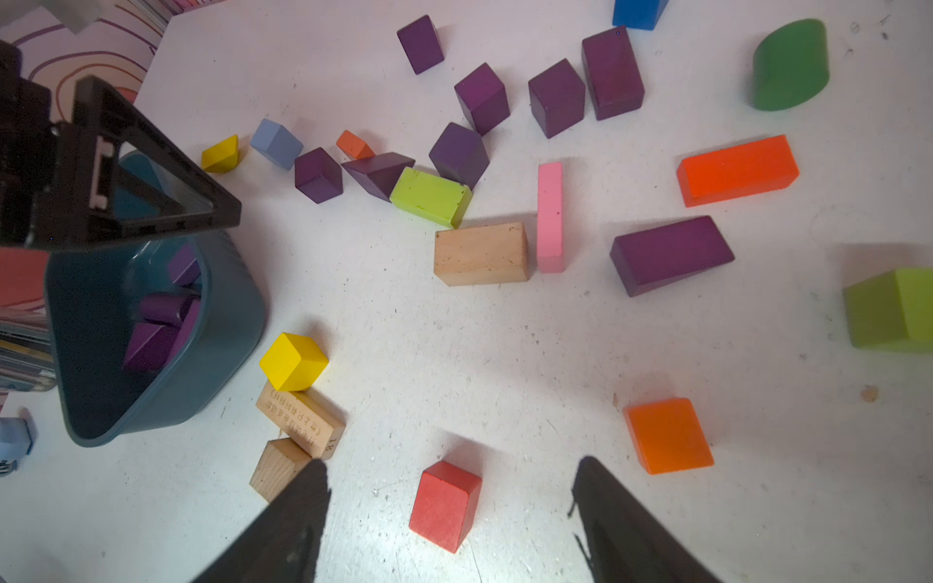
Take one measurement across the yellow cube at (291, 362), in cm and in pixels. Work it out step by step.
Actual size ≈ 4.2 cm
Edges: (271, 345), (314, 381)
Size in pixels = √((314 − 271)² + (381 − 345)²) = 56 px
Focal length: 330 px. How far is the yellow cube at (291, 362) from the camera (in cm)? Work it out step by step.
Depth = focal length × actual size / size in pixels = 330 × 4.2 / 56 = 24.8 cm
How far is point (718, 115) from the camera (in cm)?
21.4
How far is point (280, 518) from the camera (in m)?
0.072
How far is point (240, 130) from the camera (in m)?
0.390
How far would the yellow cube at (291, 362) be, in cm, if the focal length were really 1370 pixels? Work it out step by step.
Depth = focal length × actual size / size in pixels = 1370 × 4.2 / 56 = 102.8 cm
